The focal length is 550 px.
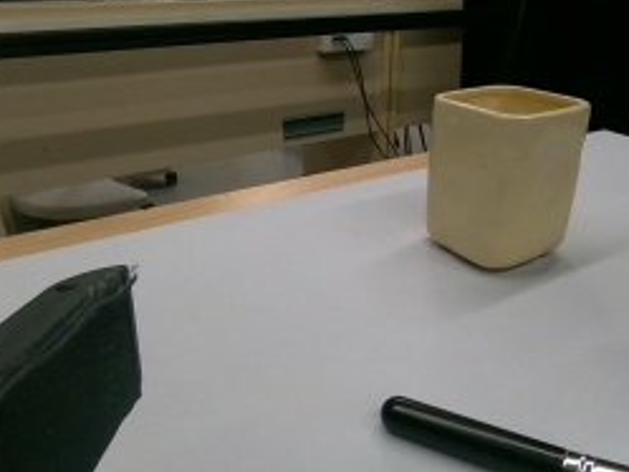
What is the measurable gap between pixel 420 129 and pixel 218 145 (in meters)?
0.746

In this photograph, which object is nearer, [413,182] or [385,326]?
[385,326]

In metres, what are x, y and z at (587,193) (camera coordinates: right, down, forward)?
(0.258, -0.040, 0.507)

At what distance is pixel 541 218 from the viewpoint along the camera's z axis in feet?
1.196

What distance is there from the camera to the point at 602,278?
0.368 meters

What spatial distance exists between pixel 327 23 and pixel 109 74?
0.543 m

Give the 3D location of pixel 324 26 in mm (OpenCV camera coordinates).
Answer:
(24, -477, 1261)

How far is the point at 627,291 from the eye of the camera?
35.1 centimetres

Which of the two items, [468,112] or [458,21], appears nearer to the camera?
[468,112]

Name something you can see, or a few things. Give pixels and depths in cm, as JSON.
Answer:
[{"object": "brush", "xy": [544, 465], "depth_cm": 21.2}, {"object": "cup", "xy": [503, 175], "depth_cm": 34.0}]

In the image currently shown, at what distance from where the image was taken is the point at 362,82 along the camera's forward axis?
1714mm

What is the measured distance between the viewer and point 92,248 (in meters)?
0.426

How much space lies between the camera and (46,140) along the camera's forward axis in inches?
53.44

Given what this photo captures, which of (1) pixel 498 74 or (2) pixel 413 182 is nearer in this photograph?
(2) pixel 413 182

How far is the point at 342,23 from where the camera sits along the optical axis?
1279 millimetres

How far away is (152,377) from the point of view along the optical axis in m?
0.289

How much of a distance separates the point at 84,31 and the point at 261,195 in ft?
2.224

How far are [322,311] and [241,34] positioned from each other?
96.9cm
